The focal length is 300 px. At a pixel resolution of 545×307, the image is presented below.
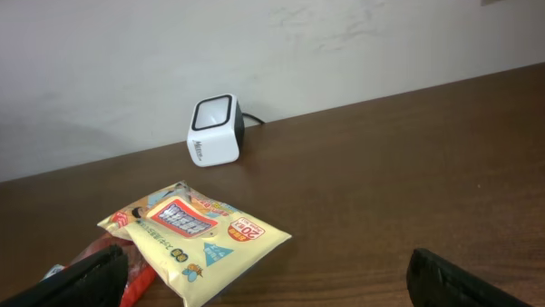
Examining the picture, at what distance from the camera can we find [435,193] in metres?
0.33

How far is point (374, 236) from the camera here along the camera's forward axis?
0.30 meters

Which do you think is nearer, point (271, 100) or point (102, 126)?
point (271, 100)

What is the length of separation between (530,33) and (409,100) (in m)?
0.24

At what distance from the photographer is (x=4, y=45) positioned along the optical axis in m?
0.58

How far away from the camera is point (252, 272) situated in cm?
30.5

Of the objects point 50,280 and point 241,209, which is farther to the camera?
point 241,209

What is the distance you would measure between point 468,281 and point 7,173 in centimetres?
98.7

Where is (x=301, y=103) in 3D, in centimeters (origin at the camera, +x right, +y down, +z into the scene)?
(6.0, -10.5, 61.5)

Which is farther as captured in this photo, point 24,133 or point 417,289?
point 24,133

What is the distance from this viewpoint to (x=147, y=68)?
23.32 inches

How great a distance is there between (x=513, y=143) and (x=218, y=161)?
427 millimetres

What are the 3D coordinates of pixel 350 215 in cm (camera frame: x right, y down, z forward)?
(8.9, 7.1, 33.8)

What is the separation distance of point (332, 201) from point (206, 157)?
249mm

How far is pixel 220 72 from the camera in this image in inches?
23.25

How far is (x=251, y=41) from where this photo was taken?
1.834 feet

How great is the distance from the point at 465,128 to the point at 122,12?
614 millimetres

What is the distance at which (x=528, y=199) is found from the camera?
0.29m

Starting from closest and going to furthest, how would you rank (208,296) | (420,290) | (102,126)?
(420,290)
(208,296)
(102,126)

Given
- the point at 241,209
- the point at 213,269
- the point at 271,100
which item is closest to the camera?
the point at 213,269

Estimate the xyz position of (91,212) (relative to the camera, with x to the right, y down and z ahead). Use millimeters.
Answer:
(-314, 103, 499)

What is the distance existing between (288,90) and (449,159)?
0.33m

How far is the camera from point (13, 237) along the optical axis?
49.4 cm
